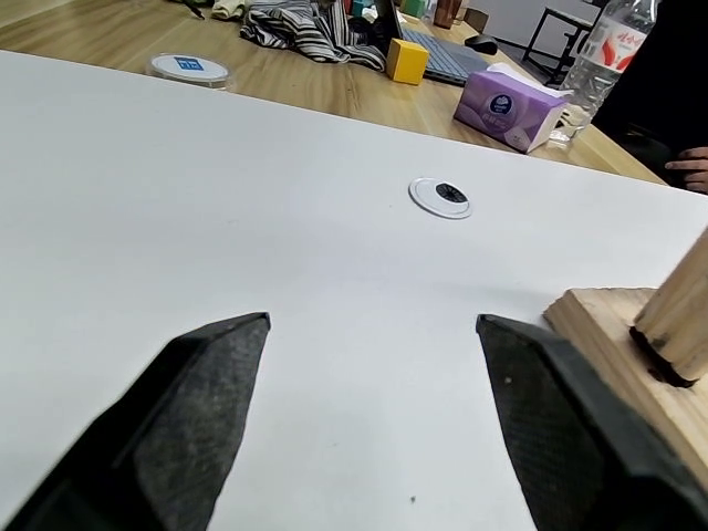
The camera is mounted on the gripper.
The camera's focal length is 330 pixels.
The camera depth at point x=489, y=330 is 9.0 cm.
The distance from the camera to point x=361, y=84 is 48.2 cm.
The z-distance from the camera to point x=412, y=45 is 50.1 cm.
Of point x=415, y=180 and point x=312, y=76, the one with the larger depth is point x=312, y=76.
In terms of distance to the camera, between point x=417, y=245 and point x=548, y=375 the larger belongs to point x=417, y=245.
As the crow flies, point x=489, y=330 to point x=412, y=45 is 55.8 cm.
From point x=548, y=375 to point x=415, y=180 it is 27.7 cm.
